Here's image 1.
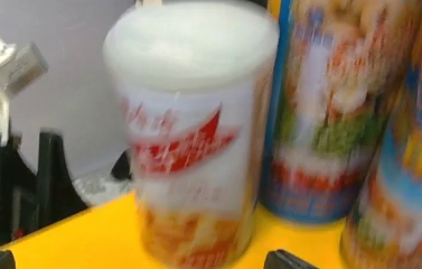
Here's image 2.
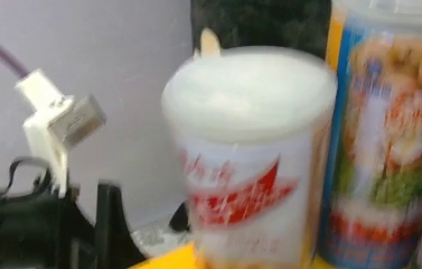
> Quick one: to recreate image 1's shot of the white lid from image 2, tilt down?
yes
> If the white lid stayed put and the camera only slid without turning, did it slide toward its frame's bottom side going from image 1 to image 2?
no
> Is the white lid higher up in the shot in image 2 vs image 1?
no
